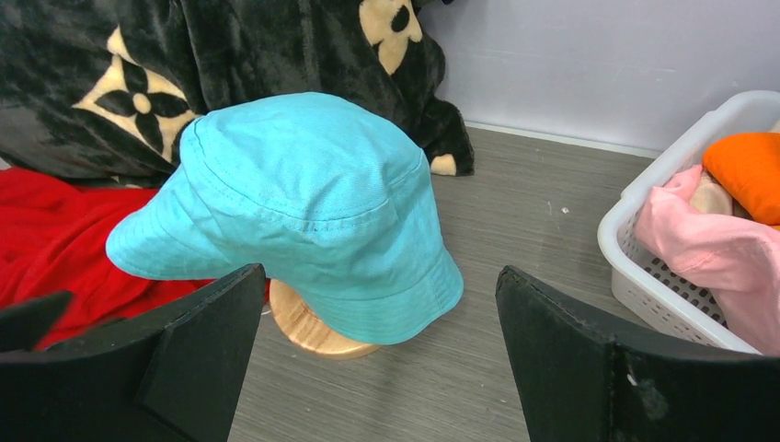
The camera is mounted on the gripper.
The white basket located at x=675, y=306: left or right of the hand?
(a) left
(b) right
=> b
For alignment with the teal hat, is a rightward move of the end effector required?
(a) Yes
(b) No
=> b
How far is the teal hat beyond where the jaws currently end, along the gripper axis?
(a) 71 mm
(b) 35 mm
(c) 18 mm
=> a
The white basket — how far ahead of the fingertips along the approach axis?
(a) 53 mm
(b) 24 mm
=> a
